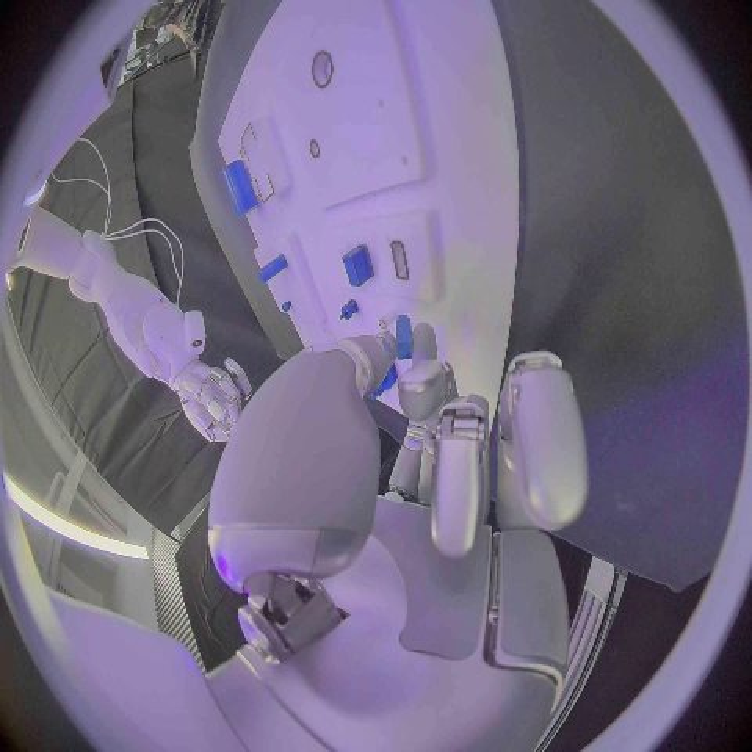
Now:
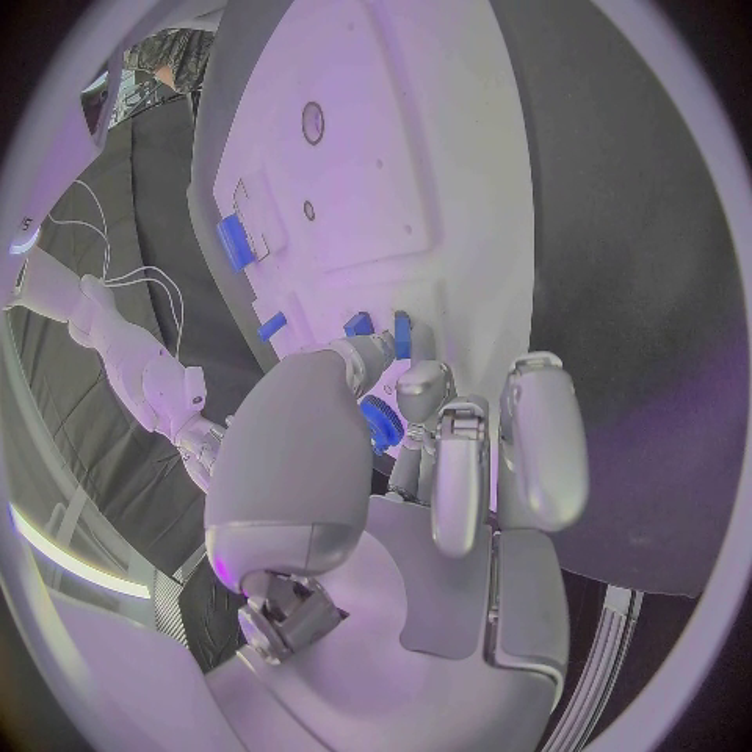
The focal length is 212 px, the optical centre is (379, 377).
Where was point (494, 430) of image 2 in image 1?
[481, 366]
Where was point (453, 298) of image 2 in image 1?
[444, 229]
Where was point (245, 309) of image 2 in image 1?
[245, 258]
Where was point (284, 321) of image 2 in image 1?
[285, 264]
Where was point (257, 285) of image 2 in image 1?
[259, 231]
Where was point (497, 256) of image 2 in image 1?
[485, 189]
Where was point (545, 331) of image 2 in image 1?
[531, 265]
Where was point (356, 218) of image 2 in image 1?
[358, 154]
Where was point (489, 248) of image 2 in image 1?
[478, 181]
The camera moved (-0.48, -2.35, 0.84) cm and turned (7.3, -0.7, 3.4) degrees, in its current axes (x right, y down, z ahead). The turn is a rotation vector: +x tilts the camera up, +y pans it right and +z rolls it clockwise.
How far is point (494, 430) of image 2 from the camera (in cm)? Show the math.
Match in image 1: (481, 366)
Lens distortion: too large to triangulate
Estimated depth ≈ 14.4 cm
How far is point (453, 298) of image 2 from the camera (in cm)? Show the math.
Match in image 1: (444, 229)
Lens distortion: too large to triangulate
Estimated depth ≈ 11.4 cm
